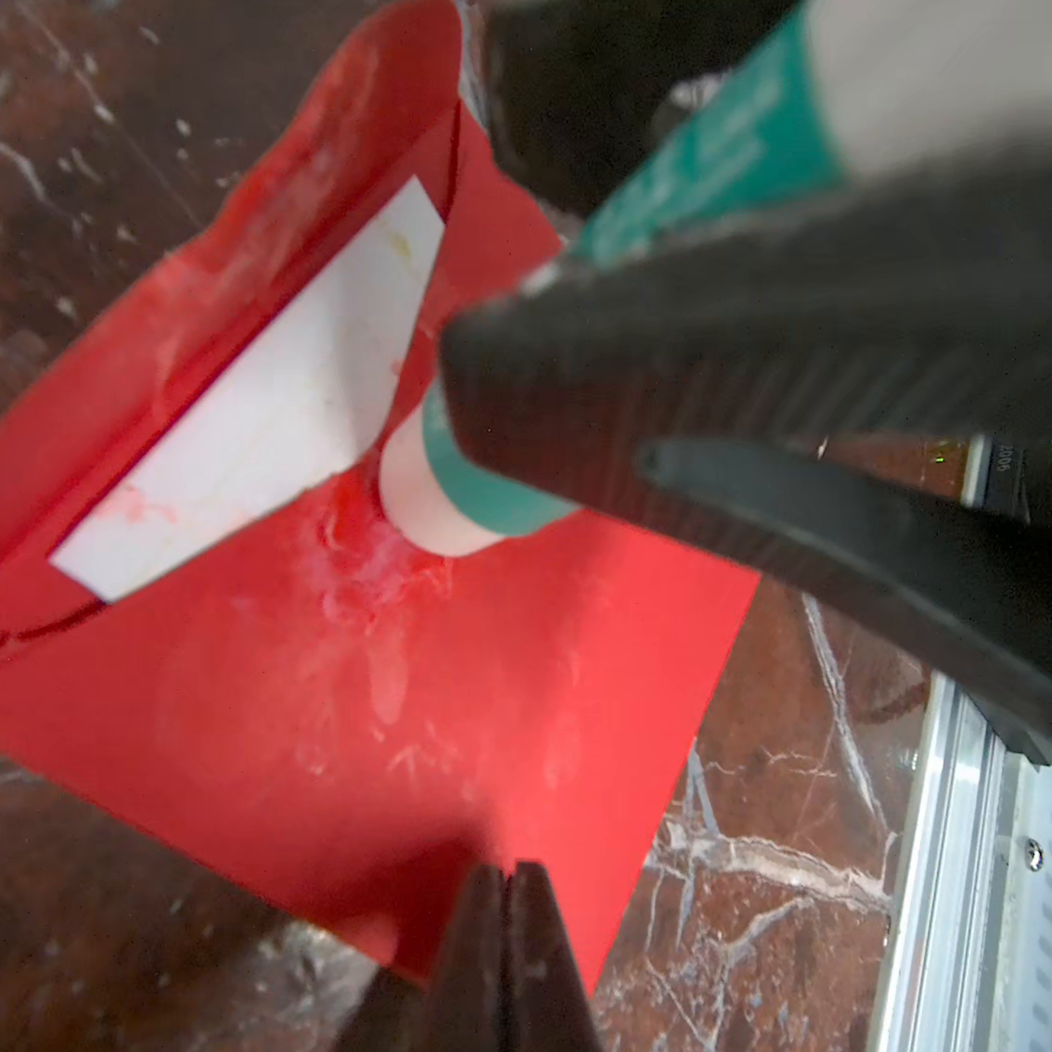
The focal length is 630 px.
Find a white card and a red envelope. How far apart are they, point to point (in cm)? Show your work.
White card: pixel (291, 416), depth ≈ 8.4 cm
Red envelope: pixel (359, 713), depth ≈ 8.9 cm
Gap in the image plane ≈ 4.0 cm
Depth gap = 8.9 - 8.4 = 0.5 cm
Total distance = √(gap in the image plane² + depth gap²) = √(4.0² + 0.5²) = 4.0 cm
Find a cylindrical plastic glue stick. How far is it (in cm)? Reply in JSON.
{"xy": [885, 79], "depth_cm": 3.3}
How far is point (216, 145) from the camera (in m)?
0.09
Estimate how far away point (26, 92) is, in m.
0.07
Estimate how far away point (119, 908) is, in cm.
7.3
